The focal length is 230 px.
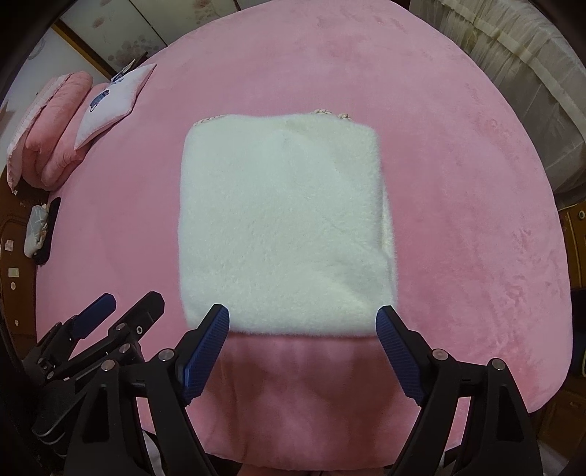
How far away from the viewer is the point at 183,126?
379mm

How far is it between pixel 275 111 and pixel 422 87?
309mm

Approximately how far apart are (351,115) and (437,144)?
15.4 centimetres

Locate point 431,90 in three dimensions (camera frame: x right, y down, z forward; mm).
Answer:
(280, -311, 317)

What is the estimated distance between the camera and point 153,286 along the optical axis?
31.3 centimetres

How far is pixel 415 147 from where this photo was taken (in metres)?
0.30

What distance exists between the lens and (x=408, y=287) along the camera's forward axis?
10.17 inches

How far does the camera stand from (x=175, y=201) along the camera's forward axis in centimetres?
33.9

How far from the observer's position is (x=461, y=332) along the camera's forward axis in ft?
0.76

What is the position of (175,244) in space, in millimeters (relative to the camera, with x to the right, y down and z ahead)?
(-189, 3, 321)

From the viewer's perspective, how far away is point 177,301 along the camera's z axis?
0.985ft

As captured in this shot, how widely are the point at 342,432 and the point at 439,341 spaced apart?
17.9 centimetres

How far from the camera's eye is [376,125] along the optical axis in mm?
314
